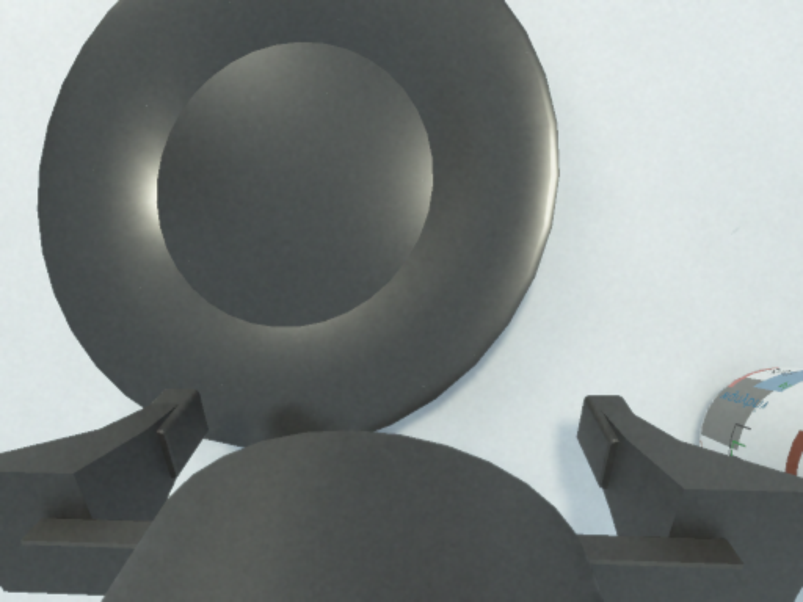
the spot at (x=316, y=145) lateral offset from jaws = 34 mm left
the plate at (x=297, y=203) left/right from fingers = 41 mm left
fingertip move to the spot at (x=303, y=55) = 41 mm left, 101 mm up, 101 mm forward
